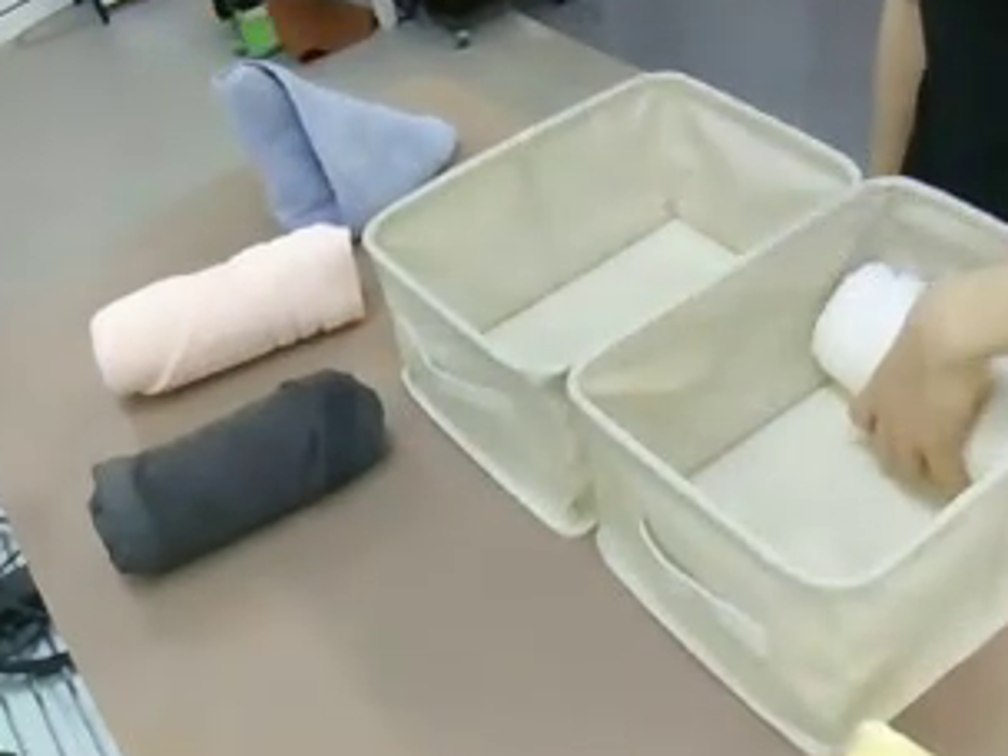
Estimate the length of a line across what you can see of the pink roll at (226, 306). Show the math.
Real size ~ 7.6 cm
Edge pixels: (212, 268), (246, 358)
Size in the image = sqrt((246 - 212)**2 + (358 - 268)**2) = 96 px
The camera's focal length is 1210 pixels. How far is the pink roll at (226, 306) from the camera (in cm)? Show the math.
Depth = focal length * real size / size in the image = 1210 * 7.6 / 96 = 95.8 cm
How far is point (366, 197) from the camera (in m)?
1.012
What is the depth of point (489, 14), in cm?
316.0
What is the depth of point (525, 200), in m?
0.858
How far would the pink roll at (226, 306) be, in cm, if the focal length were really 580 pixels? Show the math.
Depth = focal length * real size / size in the image = 580 * 7.6 / 96 = 45.9 cm
